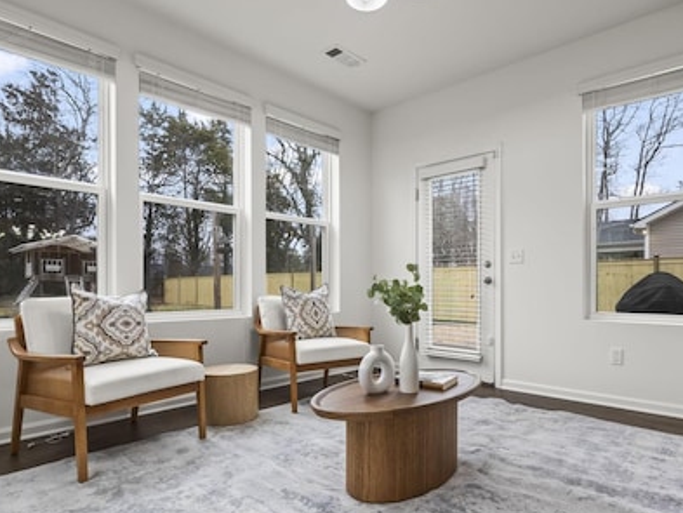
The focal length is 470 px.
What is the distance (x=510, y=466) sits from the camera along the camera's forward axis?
7.05 feet

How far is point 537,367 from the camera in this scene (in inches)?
146

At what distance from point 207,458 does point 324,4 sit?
2940 mm

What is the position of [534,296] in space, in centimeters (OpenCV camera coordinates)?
(160, 34, 379)

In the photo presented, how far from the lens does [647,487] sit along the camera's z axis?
1906 millimetres

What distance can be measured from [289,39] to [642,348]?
11.4 ft

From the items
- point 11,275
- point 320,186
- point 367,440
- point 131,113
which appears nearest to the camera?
point 367,440

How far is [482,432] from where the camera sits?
2692 mm

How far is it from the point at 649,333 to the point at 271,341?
2749mm

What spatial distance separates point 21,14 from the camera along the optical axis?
2867 mm

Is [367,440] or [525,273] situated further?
[525,273]

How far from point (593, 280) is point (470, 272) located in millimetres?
1059

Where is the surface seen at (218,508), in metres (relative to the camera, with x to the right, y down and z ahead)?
(-0.49, 1.01, 1.80)

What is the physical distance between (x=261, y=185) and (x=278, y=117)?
66cm

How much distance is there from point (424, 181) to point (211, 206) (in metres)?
2.11

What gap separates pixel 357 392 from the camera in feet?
7.13

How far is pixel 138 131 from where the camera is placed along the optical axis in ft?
11.0

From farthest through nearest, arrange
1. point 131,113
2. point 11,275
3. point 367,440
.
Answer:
point 131,113 > point 11,275 > point 367,440

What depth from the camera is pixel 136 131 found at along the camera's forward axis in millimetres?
3348

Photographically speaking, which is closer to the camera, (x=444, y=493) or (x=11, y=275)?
(x=444, y=493)

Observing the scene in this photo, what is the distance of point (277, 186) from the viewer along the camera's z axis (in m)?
4.34

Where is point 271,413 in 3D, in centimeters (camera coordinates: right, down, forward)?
(-48, 110, 318)

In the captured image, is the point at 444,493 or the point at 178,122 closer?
the point at 444,493
